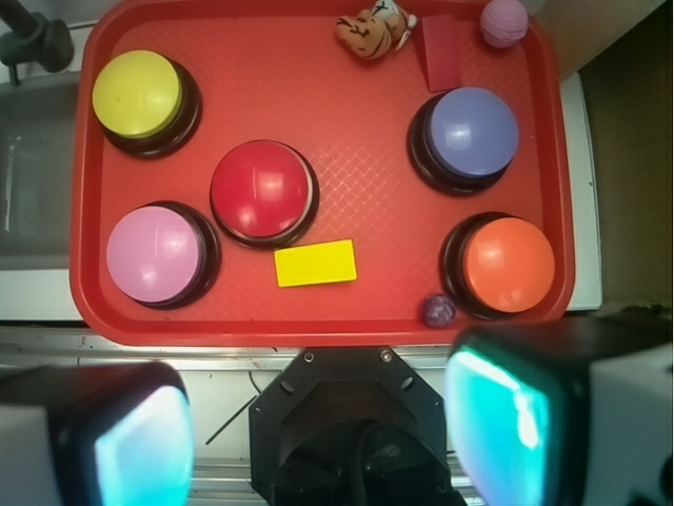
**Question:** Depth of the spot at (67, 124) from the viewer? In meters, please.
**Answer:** 0.297 meters

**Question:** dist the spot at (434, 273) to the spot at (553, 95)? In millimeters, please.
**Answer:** 187 millimeters

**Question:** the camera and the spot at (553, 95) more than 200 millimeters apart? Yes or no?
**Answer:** yes

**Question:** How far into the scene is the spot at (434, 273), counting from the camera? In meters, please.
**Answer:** 0.290 meters

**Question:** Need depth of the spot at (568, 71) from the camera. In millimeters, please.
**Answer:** 282 millimeters

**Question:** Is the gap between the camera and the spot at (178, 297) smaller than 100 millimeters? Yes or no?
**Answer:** no

